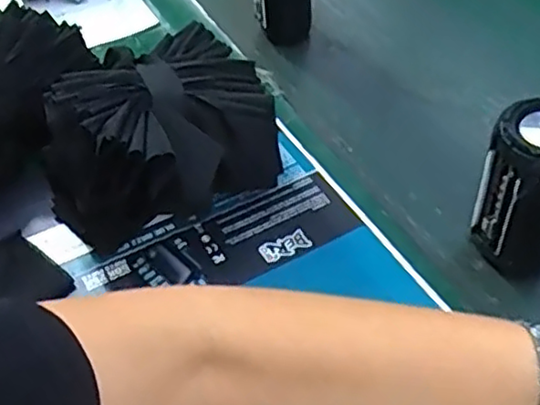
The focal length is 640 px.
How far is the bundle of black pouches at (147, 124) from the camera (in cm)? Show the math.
Edges: (48, 183), (271, 92)
Real span ≈ 21.5 cm
Apparent span = √((271 - 48)² + (183 - 92)²) = 241 px
Depth = focal length × real span / apparent span = 640 × 21.5 / 241 = 57.1 cm
